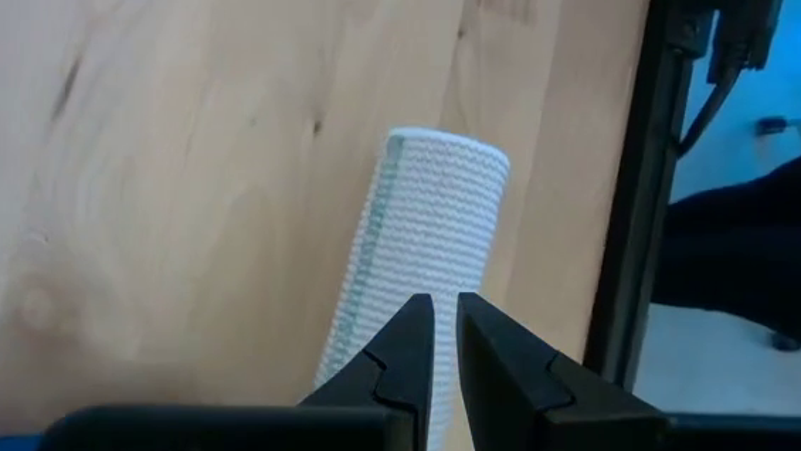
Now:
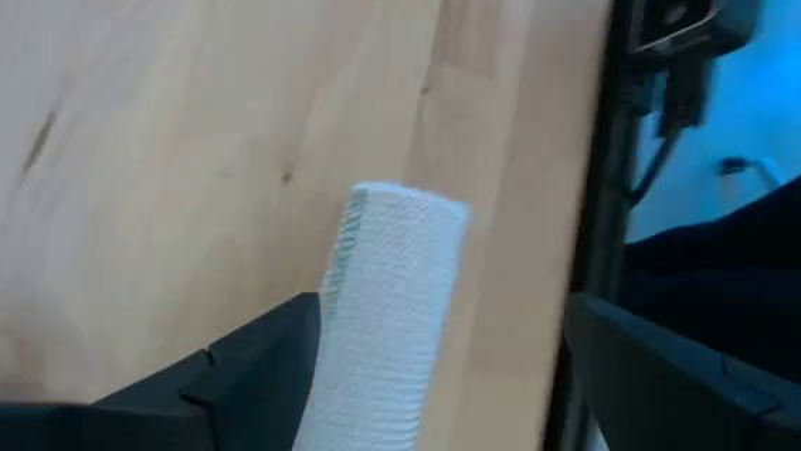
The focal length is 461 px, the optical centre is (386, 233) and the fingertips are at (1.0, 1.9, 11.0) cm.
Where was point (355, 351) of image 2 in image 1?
[395, 300]
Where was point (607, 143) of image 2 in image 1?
[653, 90]
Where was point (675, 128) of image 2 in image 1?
[730, 72]
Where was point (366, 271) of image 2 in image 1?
[405, 219]
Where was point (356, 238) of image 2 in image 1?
[393, 186]
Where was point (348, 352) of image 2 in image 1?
[387, 301]
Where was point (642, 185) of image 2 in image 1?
[689, 135]
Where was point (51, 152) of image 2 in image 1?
[80, 98]
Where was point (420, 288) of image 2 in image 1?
[462, 235]
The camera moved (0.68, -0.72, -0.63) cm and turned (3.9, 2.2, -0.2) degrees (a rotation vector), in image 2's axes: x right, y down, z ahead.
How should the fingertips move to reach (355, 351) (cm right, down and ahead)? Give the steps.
Same point in image 1: (395, 300)
Lens distortion: small
Corrected for the turn = (395, 300) rotated by (-3.9, -2.2, 0.2) degrees = (377, 332)
Shift in x = 377 − 355 = 22 px
Pixels from centre = 377 − 386 = -9 px
Depth = (focal length × move right − pixels from centre × move ahead) ÷ shift = (461 × 0.68 − (-9) × (-0.63)) ÷ 22 = (313.48 − 5.67) ÷ 22 = 307.81 ÷ 22 = 14.0 cm
Right of the camera = (x − centre x) × depth ÷ focal length = (355 − 386) × 14.0 ÷ 461 = -0.9 cm
Down from the camera = (y − centre y) × depth ÷ focal length = (351 − 233) × 14.0 ÷ 461 = 3.6 cm
From the fingertips = (right, down, depth) − fingertips = (-0.9, 3.6, 14.0) − (1.0, 1.9, 11.0) = (-1.9, 1.7, 3.0) cm
Between the fingers? no
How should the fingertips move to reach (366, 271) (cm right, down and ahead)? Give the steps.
Same point in image 1: (405, 219)
Lens distortion: small
Corrected for the turn = (405, 219) rotated by (-3.9, -2.2, 0.2) degrees = (387, 250)
Shift in x = 387 − 366 = 21 px
Pixels from centre = 387 − 386 = 1 px
Depth = (focal length × move right − pixels from centre × move ahead) ÷ shift = (461 × 0.68 − 1 × (-0.63)) ÷ 21 = (313.48 − (-0.63)) ÷ 21 = 314.11 ÷ 21 = 15.0 cm
Right of the camera = (x − centre x) × depth ÷ focal length = (366 − 386) × 15.0 ÷ 461 = -0.7 cm
Down from the camera = (y − centre y) × depth ÷ focal length = (271 − 233) × 15.0 ÷ 461 = 1.2 cm
From the fingertips = (right, down, depth) − fingertips = (-0.7, 1.2, 15.0) − (1.0, 1.9, 11.0) = (-1.7, -0.7, 4.0) cm
Between the fingers? no
